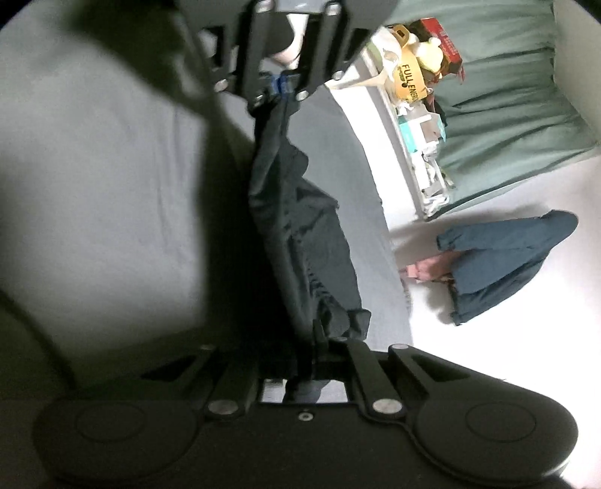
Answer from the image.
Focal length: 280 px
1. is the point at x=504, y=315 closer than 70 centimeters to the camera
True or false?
false
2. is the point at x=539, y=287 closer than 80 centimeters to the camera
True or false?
false
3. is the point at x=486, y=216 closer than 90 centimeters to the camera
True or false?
false
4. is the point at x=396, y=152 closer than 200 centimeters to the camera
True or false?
true
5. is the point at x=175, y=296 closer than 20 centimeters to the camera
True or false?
true
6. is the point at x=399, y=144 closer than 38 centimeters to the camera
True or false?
false
